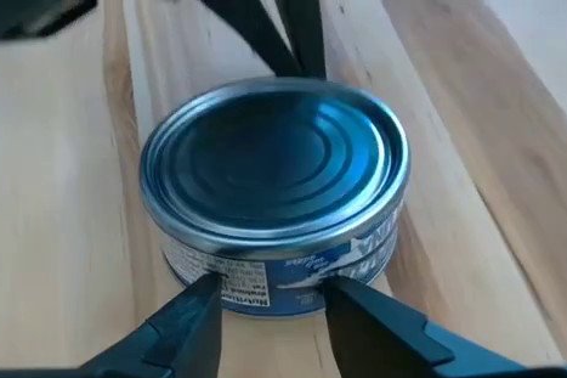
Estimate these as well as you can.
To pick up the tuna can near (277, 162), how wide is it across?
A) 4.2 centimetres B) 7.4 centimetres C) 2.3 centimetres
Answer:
B)
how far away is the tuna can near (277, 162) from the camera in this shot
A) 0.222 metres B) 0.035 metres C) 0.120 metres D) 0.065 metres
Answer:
C)
